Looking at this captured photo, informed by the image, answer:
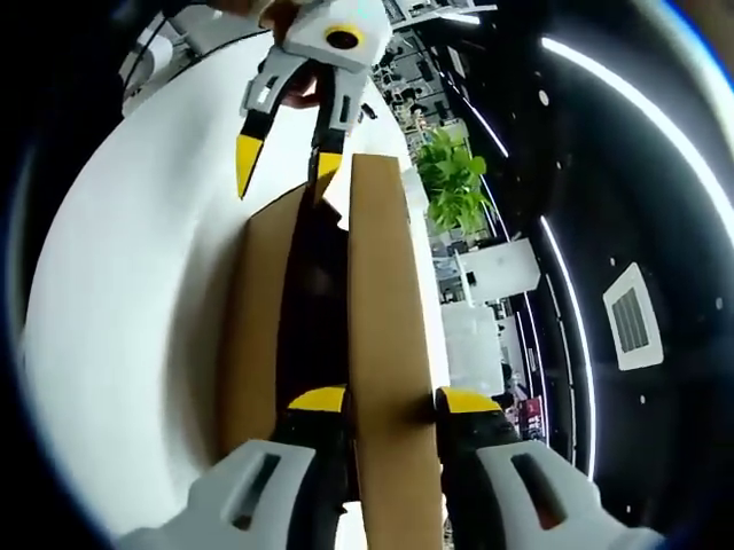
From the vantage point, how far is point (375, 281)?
12.8 centimetres

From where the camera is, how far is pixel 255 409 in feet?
0.435

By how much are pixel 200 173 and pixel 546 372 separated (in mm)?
6407

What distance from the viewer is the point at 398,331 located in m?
0.116

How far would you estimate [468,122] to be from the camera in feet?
15.637

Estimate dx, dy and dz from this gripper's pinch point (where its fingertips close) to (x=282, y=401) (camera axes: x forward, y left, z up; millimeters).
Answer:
(1, 77, -22)

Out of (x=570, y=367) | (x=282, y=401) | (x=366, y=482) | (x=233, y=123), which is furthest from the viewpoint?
(x=570, y=367)

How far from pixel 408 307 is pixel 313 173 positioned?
0.138 m

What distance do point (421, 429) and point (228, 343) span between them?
0.178 m

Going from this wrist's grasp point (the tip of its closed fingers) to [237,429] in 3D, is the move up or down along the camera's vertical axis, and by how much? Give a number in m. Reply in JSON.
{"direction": "down", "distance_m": 0.061}

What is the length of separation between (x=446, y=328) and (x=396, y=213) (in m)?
1.059

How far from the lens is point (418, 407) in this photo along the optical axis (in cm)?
10.0

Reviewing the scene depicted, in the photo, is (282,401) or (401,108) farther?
(401,108)

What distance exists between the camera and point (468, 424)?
2.84 inches

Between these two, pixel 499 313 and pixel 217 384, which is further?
pixel 499 313

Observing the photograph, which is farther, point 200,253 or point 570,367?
point 570,367

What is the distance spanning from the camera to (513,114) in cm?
302.6

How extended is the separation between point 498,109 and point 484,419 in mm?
5212

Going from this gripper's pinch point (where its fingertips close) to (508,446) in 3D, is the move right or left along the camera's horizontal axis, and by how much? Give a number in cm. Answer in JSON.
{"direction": "right", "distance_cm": 2.7}

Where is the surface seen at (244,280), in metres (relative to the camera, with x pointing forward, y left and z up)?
(0.200, 0.133, 0.000)

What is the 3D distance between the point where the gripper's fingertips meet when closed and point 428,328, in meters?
0.718

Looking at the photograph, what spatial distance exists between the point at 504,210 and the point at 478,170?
502.1 cm

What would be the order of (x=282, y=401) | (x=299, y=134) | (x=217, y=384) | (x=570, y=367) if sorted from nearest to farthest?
(x=282, y=401)
(x=217, y=384)
(x=299, y=134)
(x=570, y=367)

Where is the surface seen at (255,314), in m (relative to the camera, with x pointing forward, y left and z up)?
(0.168, 0.102, -0.027)

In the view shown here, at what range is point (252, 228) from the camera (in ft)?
0.760

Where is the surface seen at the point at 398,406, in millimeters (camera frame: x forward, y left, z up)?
(99, -6, -57)

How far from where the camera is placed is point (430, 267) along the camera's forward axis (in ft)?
3.675
